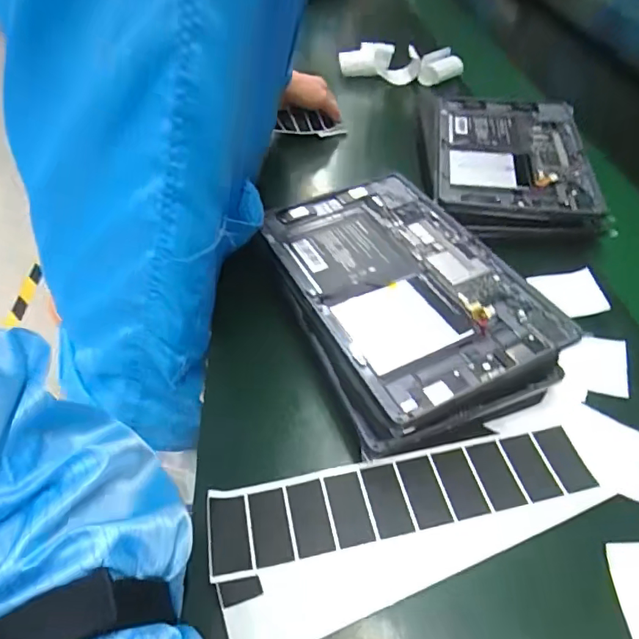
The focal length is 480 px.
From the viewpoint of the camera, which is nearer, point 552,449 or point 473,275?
point 552,449

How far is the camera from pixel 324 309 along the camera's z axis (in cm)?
38.4

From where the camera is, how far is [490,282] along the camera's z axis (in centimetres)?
40.3

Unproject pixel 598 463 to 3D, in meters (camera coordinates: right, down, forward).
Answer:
(0.200, 0.103, 0.347)

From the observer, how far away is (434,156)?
0.56m

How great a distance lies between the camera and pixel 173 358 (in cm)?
42.1

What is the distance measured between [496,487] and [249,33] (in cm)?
41.8

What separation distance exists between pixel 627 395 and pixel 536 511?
140mm

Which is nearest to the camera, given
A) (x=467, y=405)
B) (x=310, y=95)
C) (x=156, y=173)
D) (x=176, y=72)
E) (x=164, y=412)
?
(x=176, y=72)

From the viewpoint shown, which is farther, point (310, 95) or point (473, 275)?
point (310, 95)

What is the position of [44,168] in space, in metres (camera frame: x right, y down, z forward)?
(-0.209, -0.115, 0.369)

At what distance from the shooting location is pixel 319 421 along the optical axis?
14.84 inches

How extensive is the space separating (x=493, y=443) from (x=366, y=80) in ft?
2.29

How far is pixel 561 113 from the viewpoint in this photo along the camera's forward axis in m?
0.63

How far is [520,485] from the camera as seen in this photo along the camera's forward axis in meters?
0.33

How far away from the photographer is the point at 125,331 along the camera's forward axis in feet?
1.40

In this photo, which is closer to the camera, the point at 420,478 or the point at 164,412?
the point at 420,478

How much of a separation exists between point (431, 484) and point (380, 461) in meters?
0.04

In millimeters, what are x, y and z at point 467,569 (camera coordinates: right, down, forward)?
(92, 155, 300)

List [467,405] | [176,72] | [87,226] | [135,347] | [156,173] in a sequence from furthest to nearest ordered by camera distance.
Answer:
[135,347]
[87,226]
[467,405]
[156,173]
[176,72]

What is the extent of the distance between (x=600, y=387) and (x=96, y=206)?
16.54 inches

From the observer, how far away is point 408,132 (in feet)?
2.77

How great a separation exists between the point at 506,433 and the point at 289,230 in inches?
10.05
